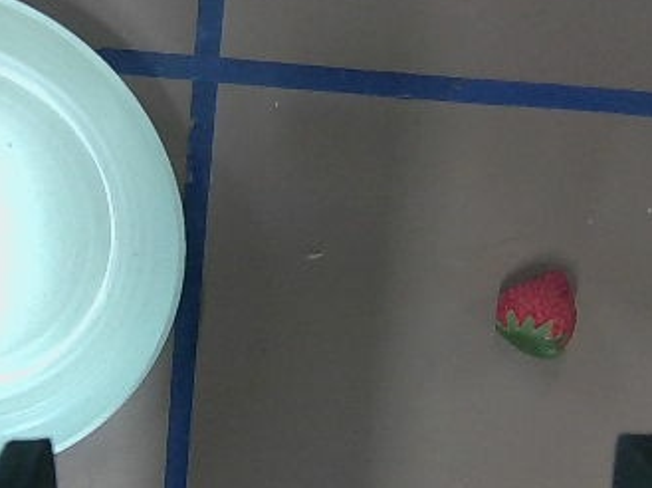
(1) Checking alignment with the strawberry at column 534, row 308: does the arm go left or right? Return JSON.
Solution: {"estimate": "right"}
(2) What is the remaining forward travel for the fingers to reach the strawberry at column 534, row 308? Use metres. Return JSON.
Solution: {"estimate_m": 0.212}
